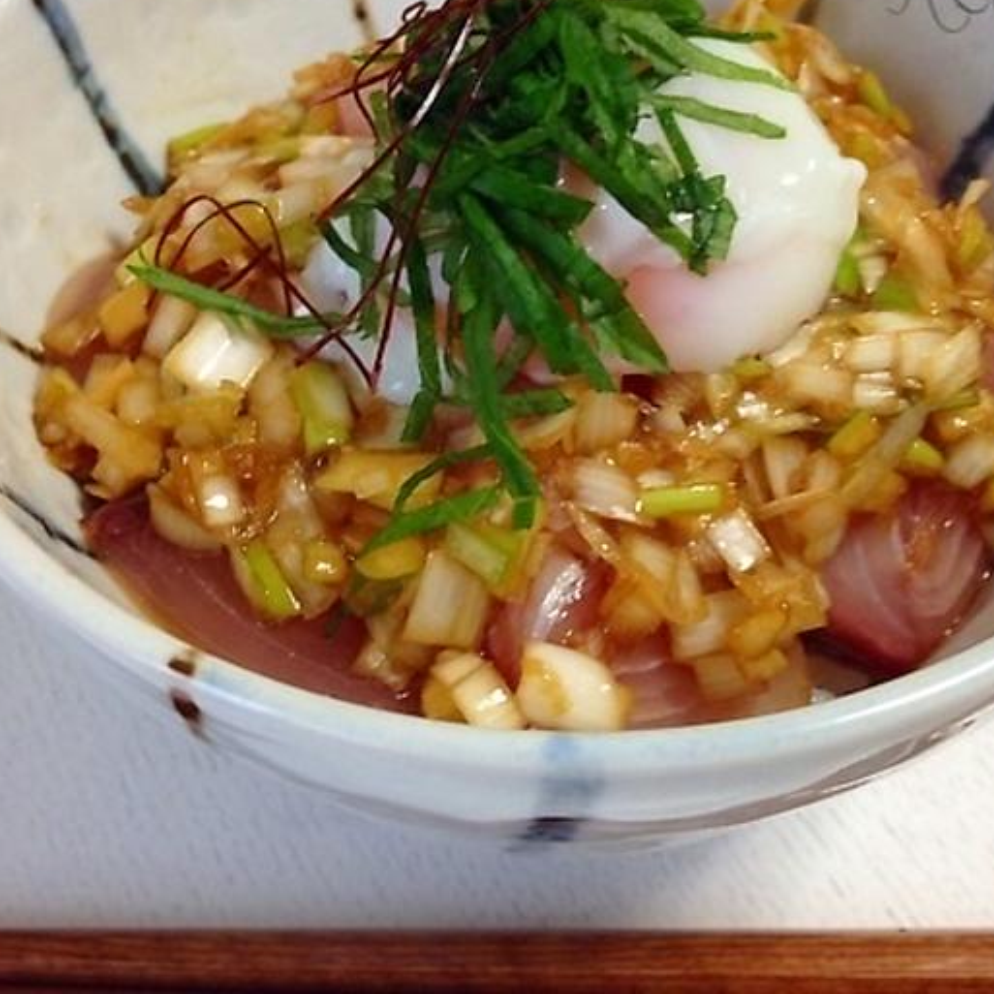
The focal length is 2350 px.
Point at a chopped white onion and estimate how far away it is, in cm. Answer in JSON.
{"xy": [217, 355], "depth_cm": 25.9}
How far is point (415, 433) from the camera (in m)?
0.249
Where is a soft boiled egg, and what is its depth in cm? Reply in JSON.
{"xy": [655, 279], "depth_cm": 25.2}
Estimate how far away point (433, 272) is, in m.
0.252
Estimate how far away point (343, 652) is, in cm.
25.1
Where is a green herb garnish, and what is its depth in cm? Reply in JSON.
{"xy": [504, 190], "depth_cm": 24.3}
